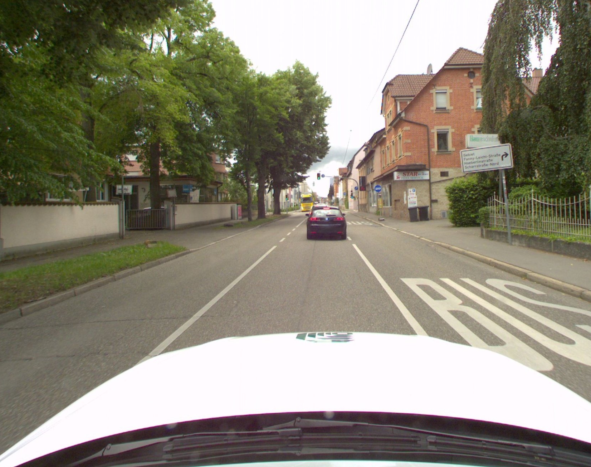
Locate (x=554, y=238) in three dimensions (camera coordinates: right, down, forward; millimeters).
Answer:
(6841, 148, 8702)

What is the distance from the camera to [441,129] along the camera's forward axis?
24.0 m

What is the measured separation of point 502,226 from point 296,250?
736cm

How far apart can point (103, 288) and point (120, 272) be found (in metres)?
1.33

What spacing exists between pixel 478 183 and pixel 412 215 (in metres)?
7.43

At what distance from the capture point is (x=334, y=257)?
9.86 metres

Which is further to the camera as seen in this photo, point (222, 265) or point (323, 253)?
point (323, 253)

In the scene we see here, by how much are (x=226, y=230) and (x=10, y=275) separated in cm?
1506

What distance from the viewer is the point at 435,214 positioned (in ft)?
80.2

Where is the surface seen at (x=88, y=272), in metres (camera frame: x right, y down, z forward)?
(-4.40, 0.80, 7.90)

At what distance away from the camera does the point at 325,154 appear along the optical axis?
45400 millimetres

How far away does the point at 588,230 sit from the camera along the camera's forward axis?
9.07m

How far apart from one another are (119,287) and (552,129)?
1615cm

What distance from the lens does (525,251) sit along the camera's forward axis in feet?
30.4

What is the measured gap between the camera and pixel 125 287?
7355 mm

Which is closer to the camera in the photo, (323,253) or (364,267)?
(364,267)

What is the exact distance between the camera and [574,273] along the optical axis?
639 cm

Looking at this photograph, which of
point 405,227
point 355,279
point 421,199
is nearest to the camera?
point 355,279

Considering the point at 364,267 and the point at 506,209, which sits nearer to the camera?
the point at 364,267

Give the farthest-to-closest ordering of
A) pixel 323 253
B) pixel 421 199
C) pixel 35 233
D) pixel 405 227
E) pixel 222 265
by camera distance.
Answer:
pixel 421 199 > pixel 405 227 > pixel 35 233 > pixel 323 253 > pixel 222 265

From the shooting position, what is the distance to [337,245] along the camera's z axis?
1271 centimetres

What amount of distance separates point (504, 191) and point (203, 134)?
56.6 feet

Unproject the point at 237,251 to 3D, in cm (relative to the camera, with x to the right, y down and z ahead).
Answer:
(-193, 57, 1216)
